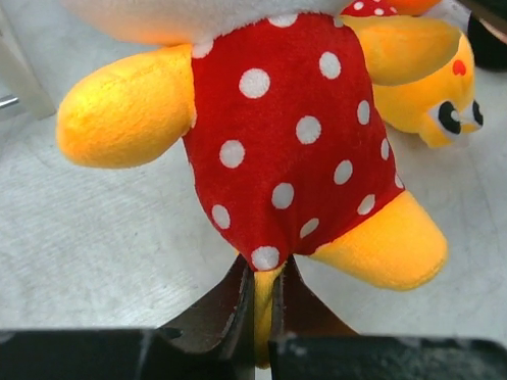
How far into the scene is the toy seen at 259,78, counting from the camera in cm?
10.8
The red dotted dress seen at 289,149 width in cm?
6.2
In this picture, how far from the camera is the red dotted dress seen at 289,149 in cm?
11.2
